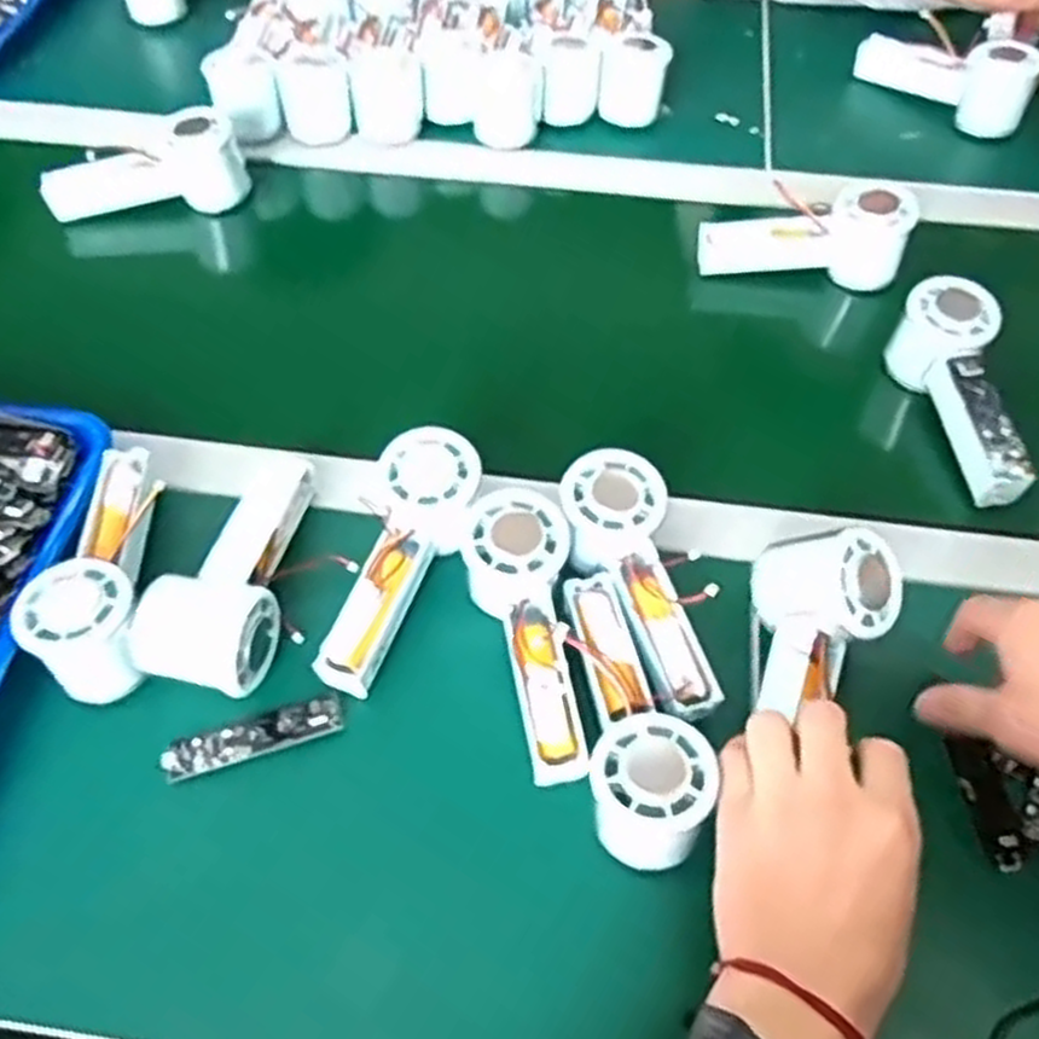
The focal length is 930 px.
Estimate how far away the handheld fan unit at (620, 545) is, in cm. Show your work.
Opposite edges: (599, 448), (673, 714)
Physical size ≈ 15.2 cm
Apparent size = √((673 - 599)² + (714 - 448)²) = 276 px
Depth = focal length · physical size / apparent size = 930 · 15.2 / 276 = 51.2 cm
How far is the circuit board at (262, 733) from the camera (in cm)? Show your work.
Opposite edges: (159, 768), (342, 709)
Physical size ≈ 10.1 cm
Apparent size = √((342 - 159)² + (768 - 709)²) = 192 px
Depth = focal length · physical size / apparent size = 930 · 10.1 / 192 = 48.9 cm
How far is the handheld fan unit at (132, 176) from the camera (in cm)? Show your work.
Opposite edges: (57, 220), (236, 140)
Physical size ≈ 15.5 cm
Apparent size = √((236 - 57)² + (220 - 140)²) = 196 px
Depth = focal length · physical size / apparent size = 930 · 15.5 / 196 = 73.5 cm
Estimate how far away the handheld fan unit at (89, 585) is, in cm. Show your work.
Opposite edges: (111, 450), (83, 704)
Physical size ≈ 14.3 cm
Apparent size = √((111 - 83)² + (704 - 450)²) = 256 px
Depth = focal length · physical size / apparent size = 930 · 14.3 / 256 = 51.9 cm
